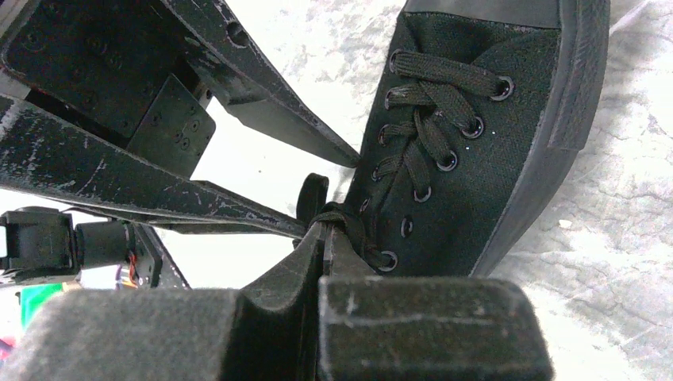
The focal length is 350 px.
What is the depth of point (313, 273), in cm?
9.4
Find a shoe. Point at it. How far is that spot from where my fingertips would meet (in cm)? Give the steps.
Where the fingertips would meet: at (329, 232), depth: about 14.9 cm
Shoe: at (491, 82), depth: about 12.4 cm
Ahead = object depth - fingertip depth = 12.4 - 14.9 = -2.5 cm
Right of the fingertips: about 6.0 cm
Down from the fingertips: about -5.7 cm
Total distance = sqrt(ahead^2 + right^2 + down^2) = sqrt((-2.5)^2 + 6.0^2 + (-5.7)^2) = 8.6 cm
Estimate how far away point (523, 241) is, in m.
0.157
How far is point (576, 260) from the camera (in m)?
0.143
